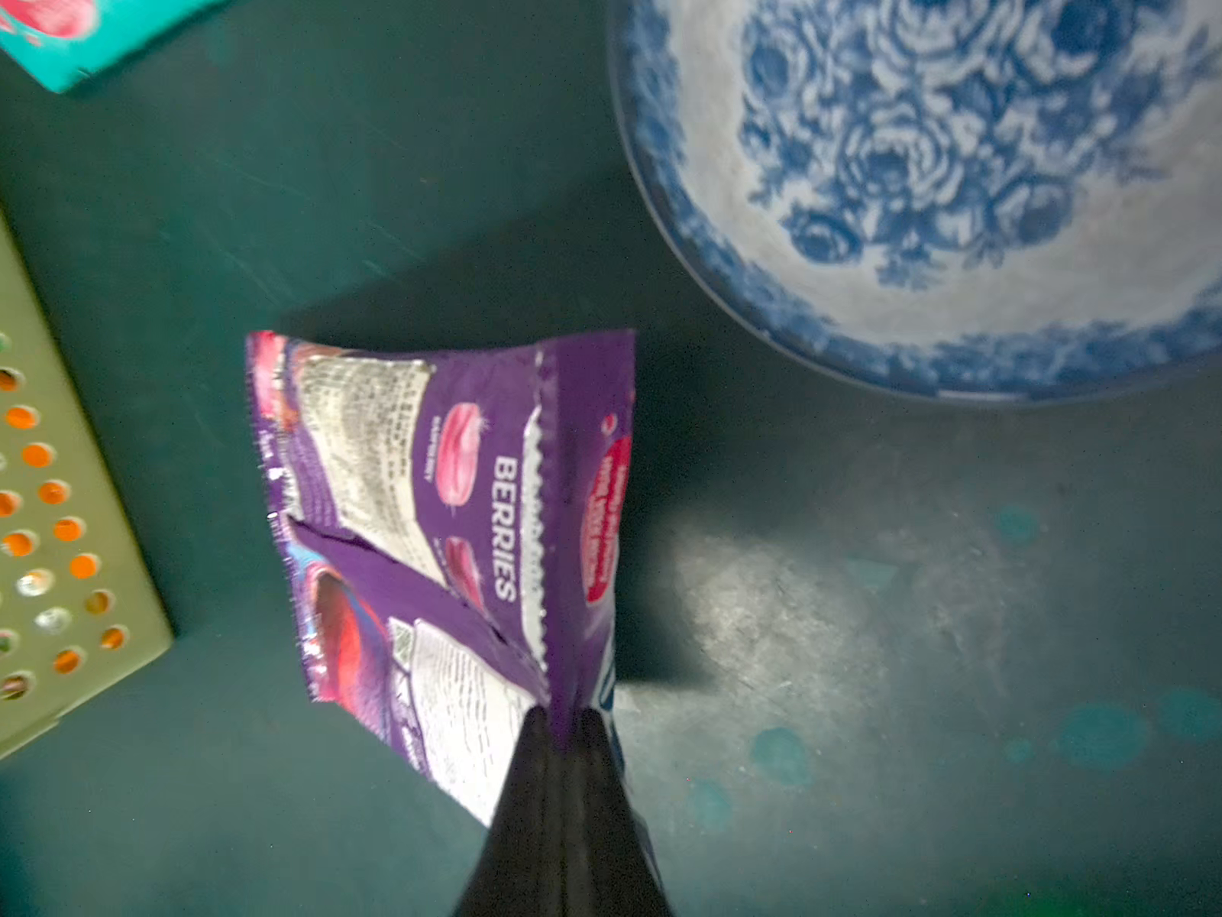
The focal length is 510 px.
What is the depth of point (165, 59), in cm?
18.3
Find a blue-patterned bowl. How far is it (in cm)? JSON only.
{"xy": [961, 192], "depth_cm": 11.2}
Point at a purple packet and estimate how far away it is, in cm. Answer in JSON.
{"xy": [447, 466], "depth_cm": 9.9}
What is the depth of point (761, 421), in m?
0.140
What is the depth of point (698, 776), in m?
0.162
